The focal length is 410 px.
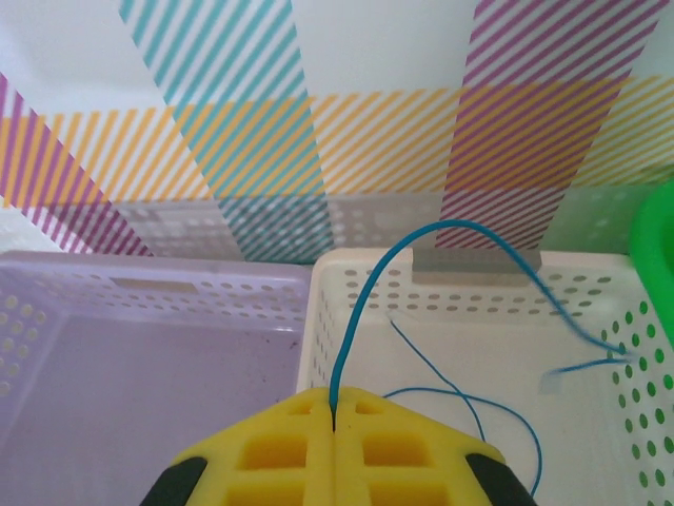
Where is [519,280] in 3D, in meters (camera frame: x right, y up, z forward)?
(0.126, -0.018, 0.275)

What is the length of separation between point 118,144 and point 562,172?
0.30 metres

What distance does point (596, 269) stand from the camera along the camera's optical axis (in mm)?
253

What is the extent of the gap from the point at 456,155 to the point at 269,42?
137mm

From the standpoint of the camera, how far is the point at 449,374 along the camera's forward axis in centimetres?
30.3

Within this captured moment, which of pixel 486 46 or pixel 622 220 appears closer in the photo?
pixel 486 46

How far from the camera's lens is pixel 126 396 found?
323mm

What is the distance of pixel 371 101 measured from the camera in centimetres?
24.2

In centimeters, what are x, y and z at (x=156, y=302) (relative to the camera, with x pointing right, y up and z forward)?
(-14.1, -3.8, 33.2)

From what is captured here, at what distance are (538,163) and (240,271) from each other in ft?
0.70

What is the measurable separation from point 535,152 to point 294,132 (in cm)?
15.7

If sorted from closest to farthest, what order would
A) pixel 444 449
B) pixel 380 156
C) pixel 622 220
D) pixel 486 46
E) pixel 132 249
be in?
pixel 444 449, pixel 486 46, pixel 380 156, pixel 622 220, pixel 132 249

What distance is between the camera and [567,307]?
289 mm

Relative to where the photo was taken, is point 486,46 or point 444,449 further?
point 486,46

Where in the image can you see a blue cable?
[356, 314]

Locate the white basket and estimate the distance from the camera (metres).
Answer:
[474, 304], 0.302 metres

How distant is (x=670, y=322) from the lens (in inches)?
8.51

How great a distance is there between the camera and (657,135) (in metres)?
0.25

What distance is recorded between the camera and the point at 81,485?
0.29 m
